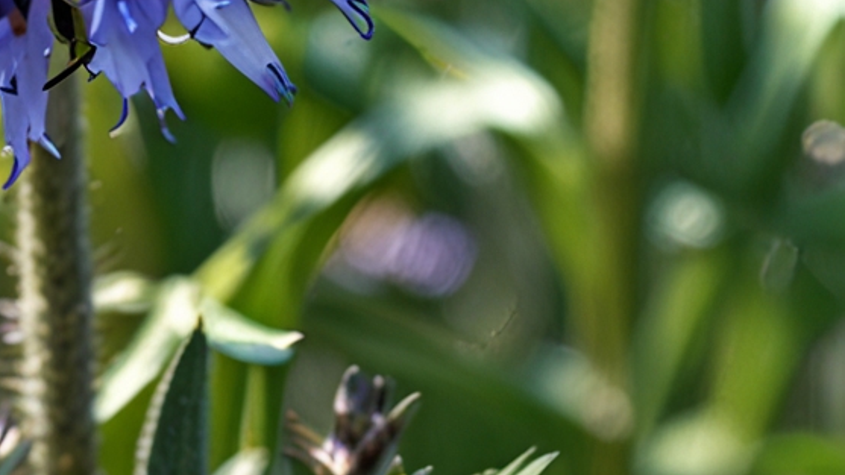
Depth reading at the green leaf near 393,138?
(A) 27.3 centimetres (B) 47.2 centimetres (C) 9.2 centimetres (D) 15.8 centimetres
(D)

